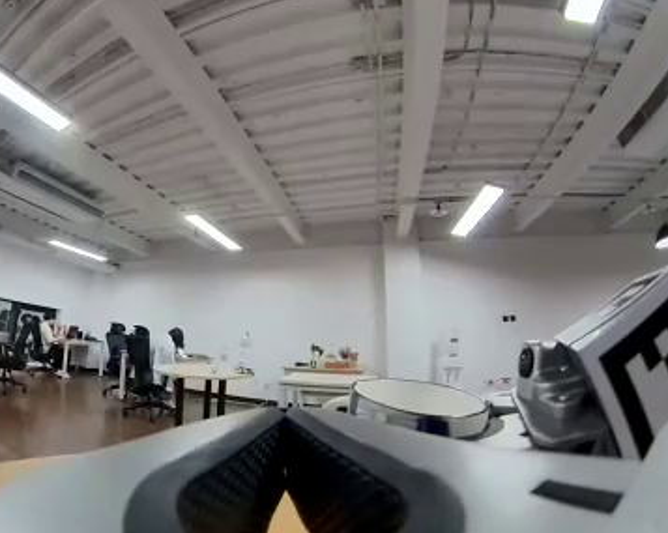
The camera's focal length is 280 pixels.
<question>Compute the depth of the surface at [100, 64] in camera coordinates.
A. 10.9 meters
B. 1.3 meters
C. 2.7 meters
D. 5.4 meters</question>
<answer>B</answer>
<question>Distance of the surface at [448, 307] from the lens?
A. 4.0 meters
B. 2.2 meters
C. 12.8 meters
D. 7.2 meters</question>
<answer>A</answer>
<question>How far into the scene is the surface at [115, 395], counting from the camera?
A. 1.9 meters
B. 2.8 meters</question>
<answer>B</answer>
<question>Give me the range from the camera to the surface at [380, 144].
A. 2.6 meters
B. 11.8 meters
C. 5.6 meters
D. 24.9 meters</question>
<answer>A</answer>
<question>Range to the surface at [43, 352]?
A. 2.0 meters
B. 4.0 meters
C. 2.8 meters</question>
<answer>C</answer>
